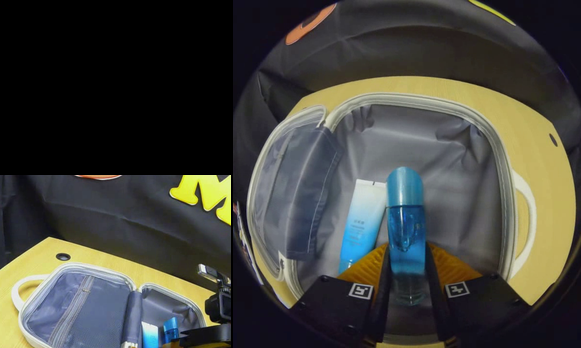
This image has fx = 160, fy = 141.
Order the spot at pixel (x=137, y=298) and the spot at pixel (x=173, y=222) by distance to the camera: which is closest?
From the camera's viewpoint, the closer of the spot at pixel (x=137, y=298) and the spot at pixel (x=173, y=222) is the spot at pixel (x=137, y=298).

What distance separates the spot at pixel (x=112, y=197) from the camera in centimetres? Roughly is fine.
The picture puts the spot at pixel (x=112, y=197) at a depth of 56 cm.

How far does the camera sit from the spot at pixel (x=141, y=209) in centimetres? Roughly is fine.
The spot at pixel (x=141, y=209) is at a depth of 57 cm.

Given 60 cm, is the spot at pixel (x=32, y=289) nearer the camera than that? Return a boolean.
true

